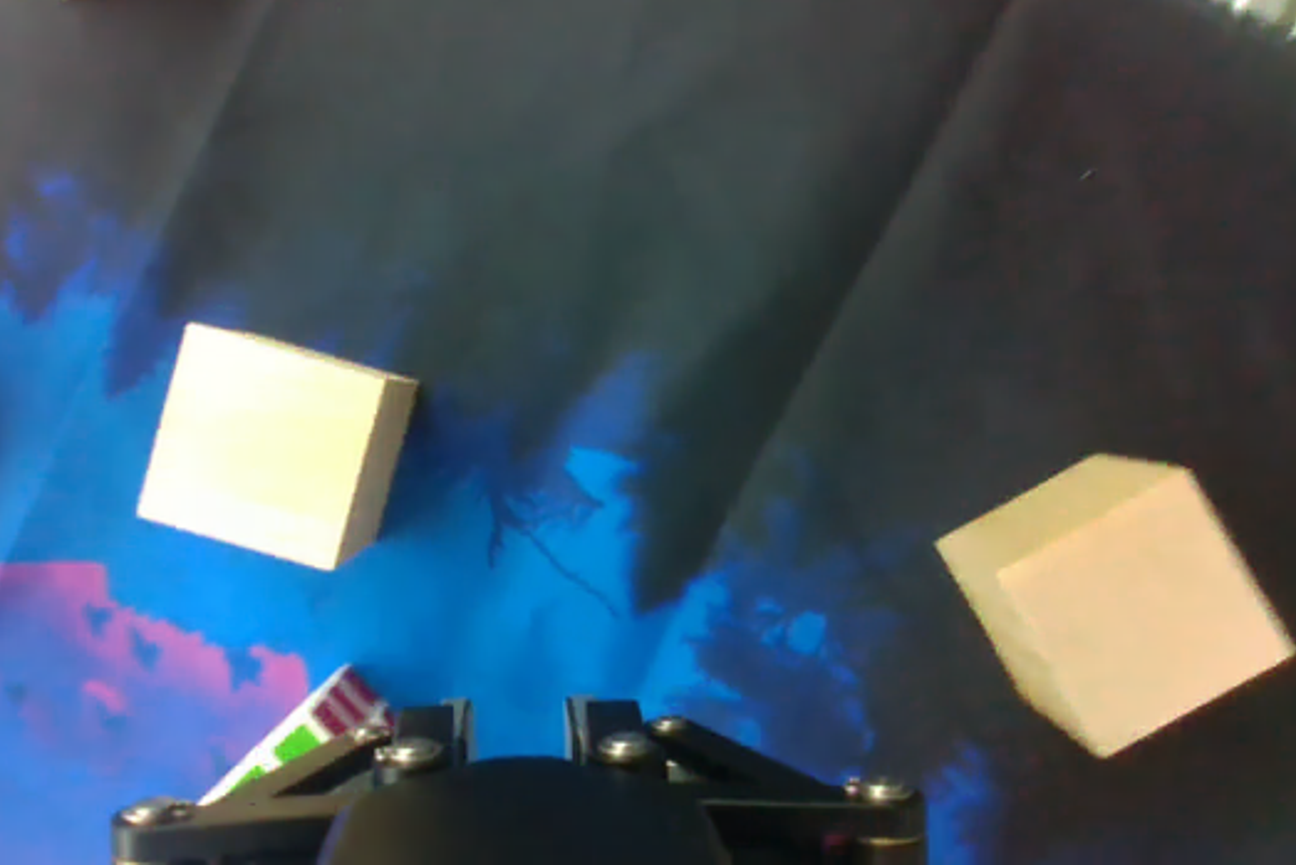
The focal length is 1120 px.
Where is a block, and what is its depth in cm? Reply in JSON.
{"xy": [1118, 603], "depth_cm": 30.3}
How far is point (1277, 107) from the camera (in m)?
0.348
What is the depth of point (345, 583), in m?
0.385
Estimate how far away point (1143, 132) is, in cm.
35.2
